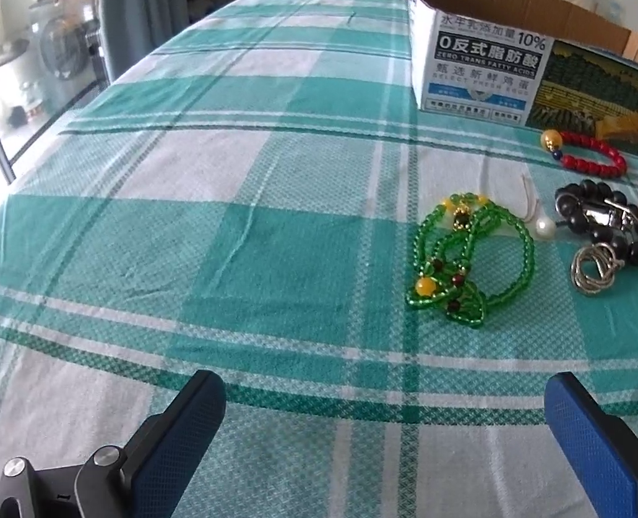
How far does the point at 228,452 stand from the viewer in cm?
11.3

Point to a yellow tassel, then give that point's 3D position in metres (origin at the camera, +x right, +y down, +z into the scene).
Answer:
(622, 127), at (0.246, -0.114, 0.229)

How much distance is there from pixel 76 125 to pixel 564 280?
377 mm

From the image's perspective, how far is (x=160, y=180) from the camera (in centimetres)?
21.0

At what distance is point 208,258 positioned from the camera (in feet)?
0.556

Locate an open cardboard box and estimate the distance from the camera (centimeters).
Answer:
(541, 61), 21.2 centimeters

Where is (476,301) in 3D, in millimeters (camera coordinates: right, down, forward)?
(61, 17, 139)

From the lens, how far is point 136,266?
16.7 centimetres

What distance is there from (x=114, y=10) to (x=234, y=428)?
6.013 feet

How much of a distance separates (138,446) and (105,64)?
6.294ft

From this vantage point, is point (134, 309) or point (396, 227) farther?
point (396, 227)

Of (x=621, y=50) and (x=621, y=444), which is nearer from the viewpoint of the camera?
(x=621, y=444)

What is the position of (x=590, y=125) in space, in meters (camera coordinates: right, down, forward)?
(0.214, -0.111, 0.238)

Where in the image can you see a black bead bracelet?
[609, 222]

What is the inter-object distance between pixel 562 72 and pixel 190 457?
0.309m

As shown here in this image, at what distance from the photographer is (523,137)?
0.248 metres

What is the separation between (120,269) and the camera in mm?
166

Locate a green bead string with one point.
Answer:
(467, 259)

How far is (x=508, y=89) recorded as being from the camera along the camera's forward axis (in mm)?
237

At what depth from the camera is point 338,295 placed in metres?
0.155

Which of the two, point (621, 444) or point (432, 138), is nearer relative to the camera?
point (621, 444)
